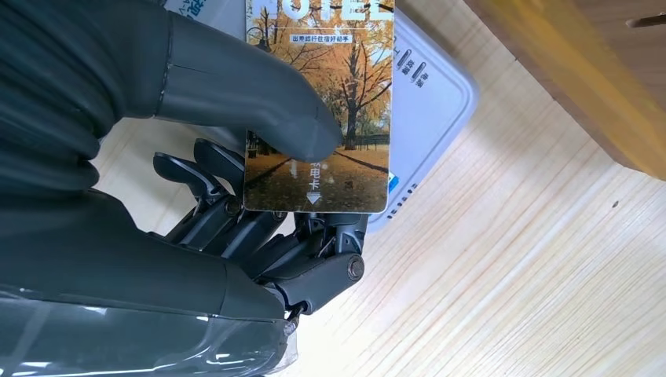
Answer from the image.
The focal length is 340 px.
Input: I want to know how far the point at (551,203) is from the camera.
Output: Somewhere near 19.7 cm.
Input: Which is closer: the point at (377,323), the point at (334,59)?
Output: Pretty sure it's the point at (334,59).
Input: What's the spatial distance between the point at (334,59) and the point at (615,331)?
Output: approx 25.6 cm
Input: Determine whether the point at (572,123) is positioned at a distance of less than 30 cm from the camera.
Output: Yes.
